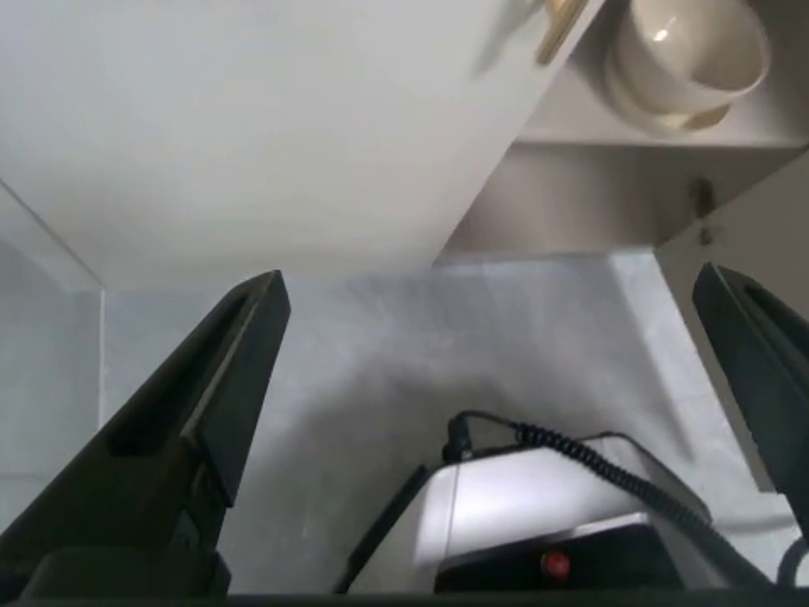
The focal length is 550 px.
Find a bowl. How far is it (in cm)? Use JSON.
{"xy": [693, 42], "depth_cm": 56.1}
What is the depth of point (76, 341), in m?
0.62
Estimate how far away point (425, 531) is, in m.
0.54
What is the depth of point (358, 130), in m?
0.41
